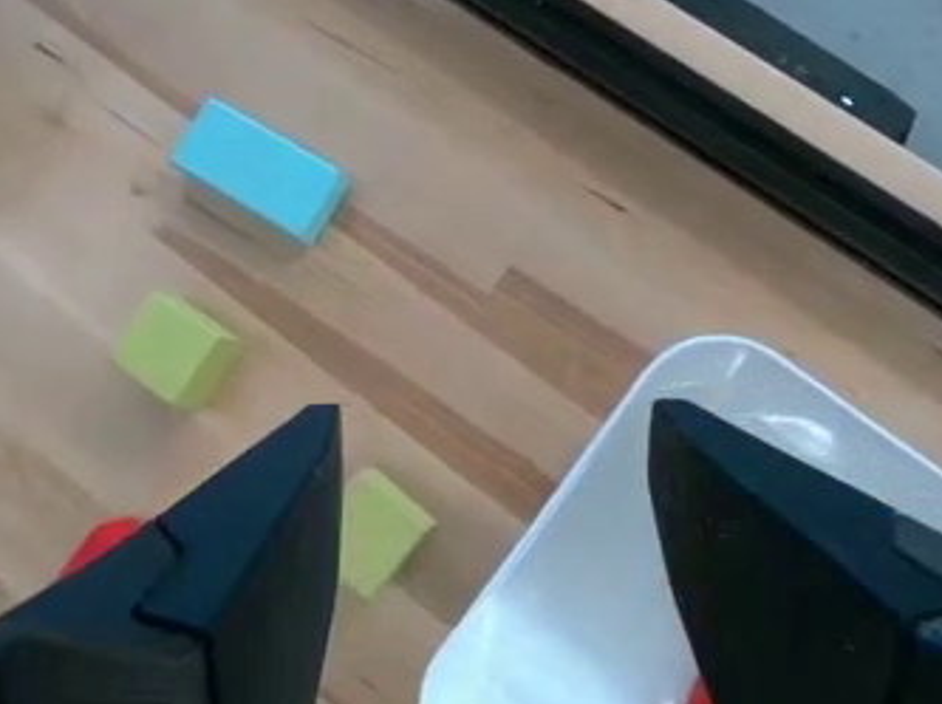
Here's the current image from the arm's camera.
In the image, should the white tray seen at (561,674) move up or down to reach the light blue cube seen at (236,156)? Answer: up
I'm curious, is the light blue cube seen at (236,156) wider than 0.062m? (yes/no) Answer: no
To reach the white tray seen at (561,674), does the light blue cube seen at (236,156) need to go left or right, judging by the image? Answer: right
